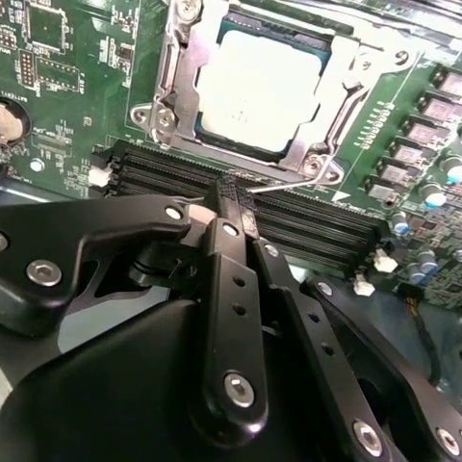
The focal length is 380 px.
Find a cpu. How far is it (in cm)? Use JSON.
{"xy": [259, 89], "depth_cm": 15.2}
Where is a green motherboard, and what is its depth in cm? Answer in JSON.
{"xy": [54, 57], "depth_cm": 16.7}
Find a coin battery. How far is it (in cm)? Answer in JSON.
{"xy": [5, 121], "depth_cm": 18.6}
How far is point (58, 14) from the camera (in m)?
0.154
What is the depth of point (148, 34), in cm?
15.3
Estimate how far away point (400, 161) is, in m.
0.165
